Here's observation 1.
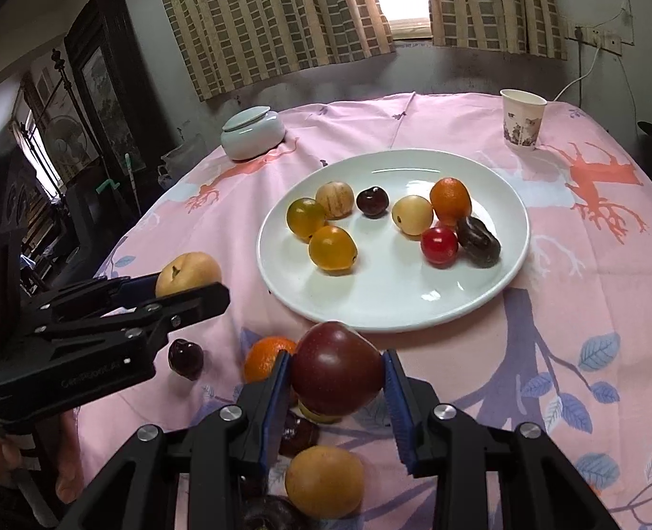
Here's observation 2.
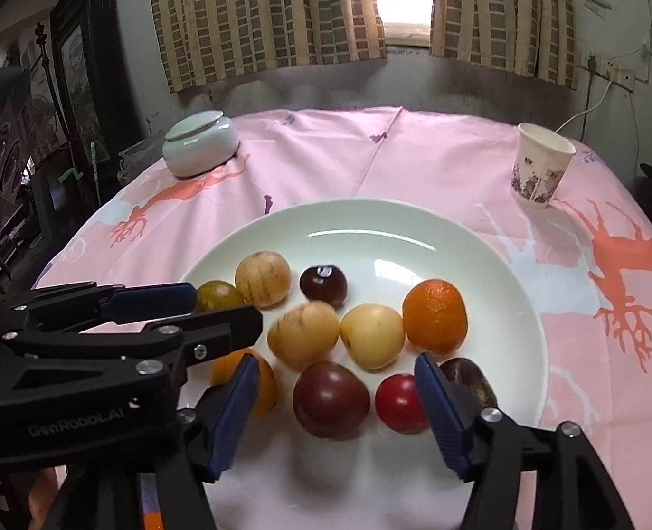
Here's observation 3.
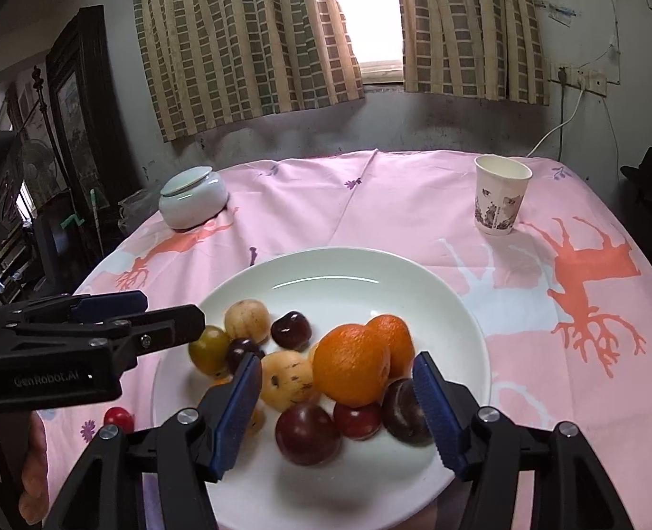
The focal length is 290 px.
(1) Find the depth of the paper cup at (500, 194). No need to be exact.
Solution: Approx. 28 centimetres
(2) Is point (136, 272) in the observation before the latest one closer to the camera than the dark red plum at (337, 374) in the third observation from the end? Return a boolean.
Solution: False
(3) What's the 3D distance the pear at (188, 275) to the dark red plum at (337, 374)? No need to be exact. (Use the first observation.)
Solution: Approx. 10 centimetres
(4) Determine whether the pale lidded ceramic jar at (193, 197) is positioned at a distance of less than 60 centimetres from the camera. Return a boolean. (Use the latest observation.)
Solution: True
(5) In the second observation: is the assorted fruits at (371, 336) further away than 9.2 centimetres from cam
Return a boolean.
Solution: True
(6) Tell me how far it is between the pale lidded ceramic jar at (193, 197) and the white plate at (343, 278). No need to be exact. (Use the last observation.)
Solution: Approx. 34 centimetres
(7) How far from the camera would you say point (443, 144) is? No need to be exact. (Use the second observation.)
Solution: Approx. 39 centimetres
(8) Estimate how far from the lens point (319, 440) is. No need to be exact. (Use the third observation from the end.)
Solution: Approx. 17 centimetres
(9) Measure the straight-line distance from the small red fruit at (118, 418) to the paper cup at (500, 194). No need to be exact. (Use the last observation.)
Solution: Approx. 45 centimetres
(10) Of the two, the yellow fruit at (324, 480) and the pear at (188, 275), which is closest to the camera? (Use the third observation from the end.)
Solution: The yellow fruit
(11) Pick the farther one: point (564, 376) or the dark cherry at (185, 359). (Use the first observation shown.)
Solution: The dark cherry at (185, 359)
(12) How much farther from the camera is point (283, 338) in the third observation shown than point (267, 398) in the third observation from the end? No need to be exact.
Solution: 14 centimetres
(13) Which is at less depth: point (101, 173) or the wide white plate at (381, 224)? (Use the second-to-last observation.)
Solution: The wide white plate at (381, 224)
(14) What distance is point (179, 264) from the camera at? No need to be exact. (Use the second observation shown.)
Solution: Approx. 27 centimetres
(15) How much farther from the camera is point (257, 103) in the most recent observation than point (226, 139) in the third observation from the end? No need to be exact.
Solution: 38 centimetres
